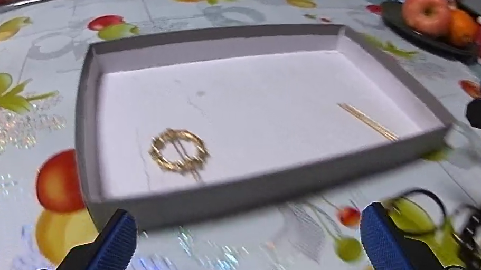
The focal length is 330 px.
Looking through the camera, the shallow white tray at (260, 94) is about 30.3 centimeters away.
Looking through the camera, the orange at (462, 30) is about 45.9 centimeters away.
Looking through the camera, the grey box tray at (204, 201) is about 17.8 centimeters away.
